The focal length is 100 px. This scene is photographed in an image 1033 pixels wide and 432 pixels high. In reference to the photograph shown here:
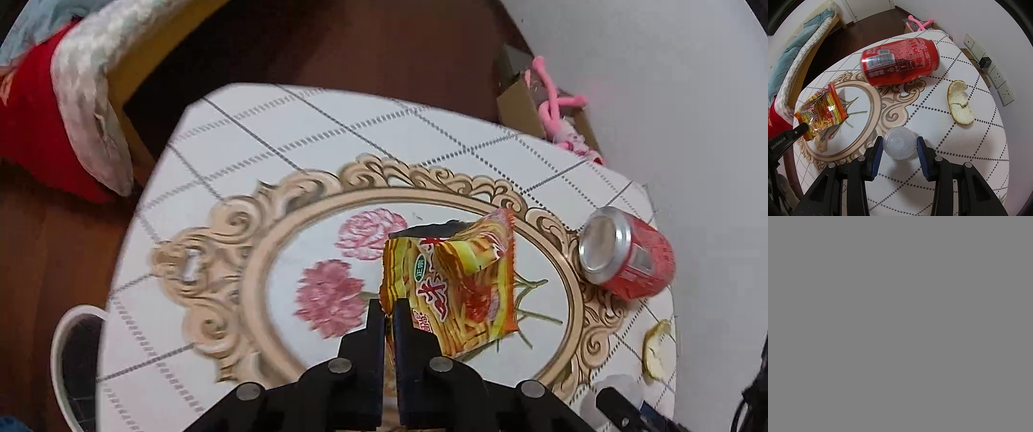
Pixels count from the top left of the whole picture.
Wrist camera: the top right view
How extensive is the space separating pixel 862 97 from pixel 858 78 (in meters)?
0.049

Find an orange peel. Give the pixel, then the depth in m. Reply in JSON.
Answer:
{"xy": [960, 104], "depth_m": 0.127}

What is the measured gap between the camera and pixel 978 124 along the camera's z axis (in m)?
0.120

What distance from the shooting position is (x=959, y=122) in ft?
0.378

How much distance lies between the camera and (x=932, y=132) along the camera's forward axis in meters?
0.132

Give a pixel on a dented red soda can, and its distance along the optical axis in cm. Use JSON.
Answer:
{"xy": [898, 61], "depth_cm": 11.4}

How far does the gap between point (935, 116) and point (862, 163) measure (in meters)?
0.110

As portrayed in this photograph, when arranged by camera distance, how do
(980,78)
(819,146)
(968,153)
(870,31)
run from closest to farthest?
(968,153), (980,78), (819,146), (870,31)

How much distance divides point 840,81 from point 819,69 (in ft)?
4.472

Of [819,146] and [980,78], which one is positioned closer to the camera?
[980,78]

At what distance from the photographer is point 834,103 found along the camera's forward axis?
0.153 m

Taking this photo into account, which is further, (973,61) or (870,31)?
(870,31)

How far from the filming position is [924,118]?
139 mm

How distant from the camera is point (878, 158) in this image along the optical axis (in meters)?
0.083

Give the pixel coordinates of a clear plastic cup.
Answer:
(899, 143)

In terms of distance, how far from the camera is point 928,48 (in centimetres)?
10.9

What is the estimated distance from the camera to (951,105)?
130 mm

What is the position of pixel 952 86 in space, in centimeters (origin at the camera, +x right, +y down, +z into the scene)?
(7.1, -3.5, 12.2)

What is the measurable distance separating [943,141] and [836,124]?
0.176 metres

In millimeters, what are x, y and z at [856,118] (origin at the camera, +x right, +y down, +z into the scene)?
(-72, 9, 160)
